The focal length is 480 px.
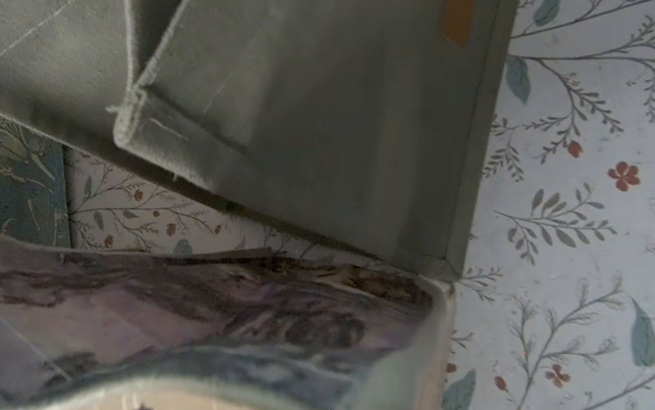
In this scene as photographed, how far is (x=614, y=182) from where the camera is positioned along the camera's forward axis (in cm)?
33.4

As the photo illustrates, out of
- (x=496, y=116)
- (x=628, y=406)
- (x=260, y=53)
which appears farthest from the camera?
(x=496, y=116)

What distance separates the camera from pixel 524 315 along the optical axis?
0.337 meters

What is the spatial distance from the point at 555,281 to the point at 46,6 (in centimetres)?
32.4

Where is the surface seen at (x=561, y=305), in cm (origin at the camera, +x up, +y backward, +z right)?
(-5.8, -33.1, 14.8)

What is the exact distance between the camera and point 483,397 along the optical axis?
337 millimetres

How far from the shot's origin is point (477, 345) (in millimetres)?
343

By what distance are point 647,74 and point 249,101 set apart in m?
0.308

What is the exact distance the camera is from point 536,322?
334 mm

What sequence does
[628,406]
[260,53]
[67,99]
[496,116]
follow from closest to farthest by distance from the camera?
[260,53]
[67,99]
[628,406]
[496,116]

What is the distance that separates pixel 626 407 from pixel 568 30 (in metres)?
0.233

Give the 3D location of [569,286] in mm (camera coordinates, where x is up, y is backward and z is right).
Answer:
(-47, -332, 153)

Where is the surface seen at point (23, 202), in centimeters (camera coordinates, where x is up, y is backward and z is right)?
(0.3, -45.6, -31.2)

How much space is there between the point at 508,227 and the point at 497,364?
0.085 m

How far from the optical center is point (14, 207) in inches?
17.68

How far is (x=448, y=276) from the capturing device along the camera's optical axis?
352mm

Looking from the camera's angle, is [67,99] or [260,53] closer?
[260,53]

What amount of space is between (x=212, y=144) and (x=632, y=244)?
29.3 cm

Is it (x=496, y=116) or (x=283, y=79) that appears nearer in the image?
(x=283, y=79)

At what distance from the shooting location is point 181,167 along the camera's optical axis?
0.428 feet

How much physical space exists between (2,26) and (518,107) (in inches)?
12.91

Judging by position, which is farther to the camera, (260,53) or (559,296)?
(559,296)

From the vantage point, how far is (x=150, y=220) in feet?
1.498
